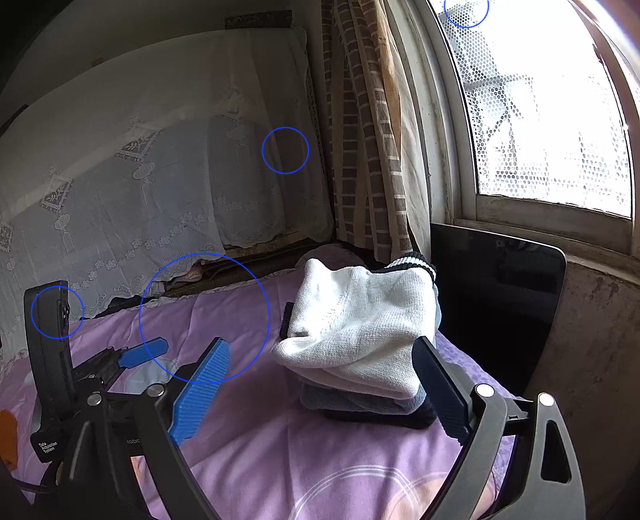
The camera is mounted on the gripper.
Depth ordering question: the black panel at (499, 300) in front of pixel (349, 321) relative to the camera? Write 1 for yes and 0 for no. 0
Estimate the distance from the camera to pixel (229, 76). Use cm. 67.1 centimetres.
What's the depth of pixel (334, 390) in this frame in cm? 27.8 centimetres.
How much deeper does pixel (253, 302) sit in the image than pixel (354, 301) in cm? 34.2 centimetres.
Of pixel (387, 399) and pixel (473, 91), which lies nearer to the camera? Pixel (387, 399).
